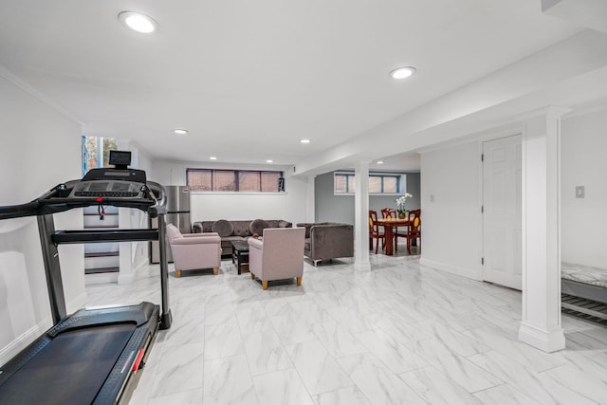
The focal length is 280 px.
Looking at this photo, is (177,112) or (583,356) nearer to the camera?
(583,356)

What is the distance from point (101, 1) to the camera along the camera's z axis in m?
1.38

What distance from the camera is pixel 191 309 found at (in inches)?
128

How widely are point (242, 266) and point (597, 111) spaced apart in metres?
5.18

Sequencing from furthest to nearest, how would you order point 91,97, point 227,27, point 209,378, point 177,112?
point 177,112
point 91,97
point 209,378
point 227,27

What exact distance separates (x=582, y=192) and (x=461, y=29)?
2989 millimetres

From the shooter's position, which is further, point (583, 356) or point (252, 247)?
point (252, 247)

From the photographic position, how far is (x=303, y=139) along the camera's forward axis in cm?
448

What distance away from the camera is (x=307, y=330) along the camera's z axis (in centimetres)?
271

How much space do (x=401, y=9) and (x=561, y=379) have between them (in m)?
2.59

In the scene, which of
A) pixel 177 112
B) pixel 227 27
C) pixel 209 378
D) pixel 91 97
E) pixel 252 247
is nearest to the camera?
pixel 227 27

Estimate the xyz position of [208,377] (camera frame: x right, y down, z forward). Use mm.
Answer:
(-671, 1235, 2000)

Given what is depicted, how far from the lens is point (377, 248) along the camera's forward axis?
7.06 m

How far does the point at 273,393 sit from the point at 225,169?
6139 millimetres

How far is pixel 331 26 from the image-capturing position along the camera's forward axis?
1.59m

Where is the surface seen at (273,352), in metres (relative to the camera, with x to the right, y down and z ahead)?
(-0.24, 1.23, 2.33)

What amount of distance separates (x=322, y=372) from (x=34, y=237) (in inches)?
106

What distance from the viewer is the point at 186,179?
6.99 m

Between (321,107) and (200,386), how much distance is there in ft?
8.64

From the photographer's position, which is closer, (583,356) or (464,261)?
(583,356)

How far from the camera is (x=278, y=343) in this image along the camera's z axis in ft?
8.09

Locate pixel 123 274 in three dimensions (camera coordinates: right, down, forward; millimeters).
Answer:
(-2789, 1119, 4410)

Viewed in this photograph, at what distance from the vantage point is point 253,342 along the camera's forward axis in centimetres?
249
